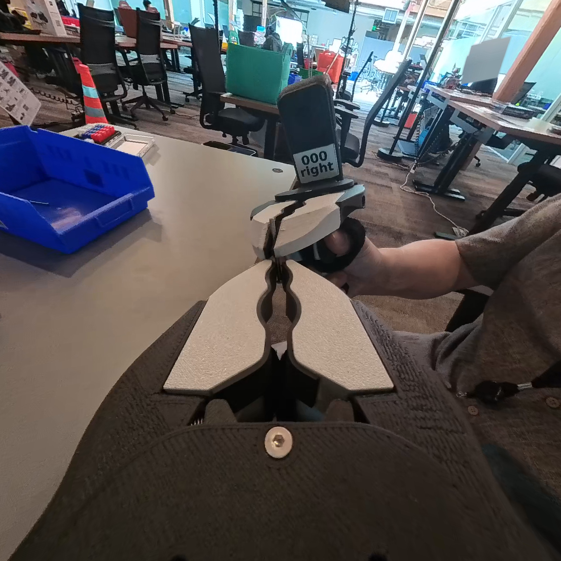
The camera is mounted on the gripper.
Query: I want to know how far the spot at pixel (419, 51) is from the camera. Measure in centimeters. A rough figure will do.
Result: 479
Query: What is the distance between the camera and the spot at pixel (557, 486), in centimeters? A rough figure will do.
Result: 20
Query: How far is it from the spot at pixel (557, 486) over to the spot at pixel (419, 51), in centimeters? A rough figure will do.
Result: 715
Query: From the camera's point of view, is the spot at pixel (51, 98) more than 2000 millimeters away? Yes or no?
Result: Yes
